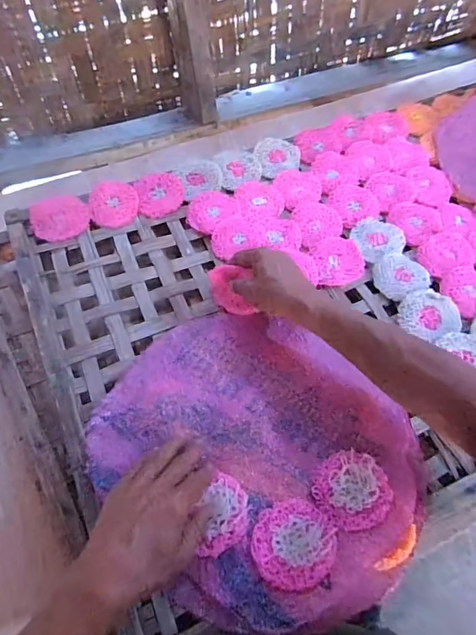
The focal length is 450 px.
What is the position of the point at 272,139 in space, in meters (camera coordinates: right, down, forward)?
(0.057, -0.296, 0.741)

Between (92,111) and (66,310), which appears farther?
(92,111)

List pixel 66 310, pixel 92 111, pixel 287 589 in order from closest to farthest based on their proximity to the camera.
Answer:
pixel 287 589 < pixel 66 310 < pixel 92 111

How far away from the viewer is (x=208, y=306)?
0.59m

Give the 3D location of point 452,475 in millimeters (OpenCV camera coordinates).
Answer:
(236, 174, 492)

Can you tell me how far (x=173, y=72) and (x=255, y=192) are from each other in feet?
1.35

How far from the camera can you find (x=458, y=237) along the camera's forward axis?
2.125 feet

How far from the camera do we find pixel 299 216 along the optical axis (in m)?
0.67

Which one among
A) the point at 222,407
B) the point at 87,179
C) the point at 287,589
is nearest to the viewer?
the point at 287,589

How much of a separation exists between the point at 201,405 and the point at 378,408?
8.01 inches

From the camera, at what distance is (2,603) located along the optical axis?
0.46 meters

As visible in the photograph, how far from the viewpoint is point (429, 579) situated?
1230 millimetres

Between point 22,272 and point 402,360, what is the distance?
47.5cm

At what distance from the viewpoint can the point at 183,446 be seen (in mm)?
472

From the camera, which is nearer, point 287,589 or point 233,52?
point 287,589

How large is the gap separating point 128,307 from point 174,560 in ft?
1.04

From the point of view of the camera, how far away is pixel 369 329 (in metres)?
0.46

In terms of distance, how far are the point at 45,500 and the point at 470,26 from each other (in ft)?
4.32

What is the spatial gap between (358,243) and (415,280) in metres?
0.10

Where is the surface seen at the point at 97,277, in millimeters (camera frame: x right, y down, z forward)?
(-189, -54, 602)

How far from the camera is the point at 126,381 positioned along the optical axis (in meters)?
0.52

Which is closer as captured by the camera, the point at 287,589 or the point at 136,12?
the point at 287,589

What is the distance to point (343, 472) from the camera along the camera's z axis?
0.47 m
